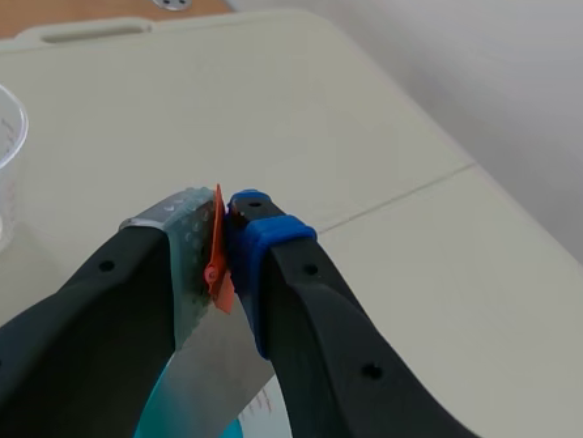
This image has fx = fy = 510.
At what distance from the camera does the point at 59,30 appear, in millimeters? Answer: 447 millimeters or so.
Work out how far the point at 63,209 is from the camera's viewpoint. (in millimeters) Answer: Depth: 334 millimeters.
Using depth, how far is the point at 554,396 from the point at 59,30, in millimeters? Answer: It's about 497 millimeters.
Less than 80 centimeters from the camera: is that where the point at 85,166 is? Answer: yes
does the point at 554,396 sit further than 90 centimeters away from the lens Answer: no
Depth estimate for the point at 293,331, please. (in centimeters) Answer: Maybe 9 centimeters.
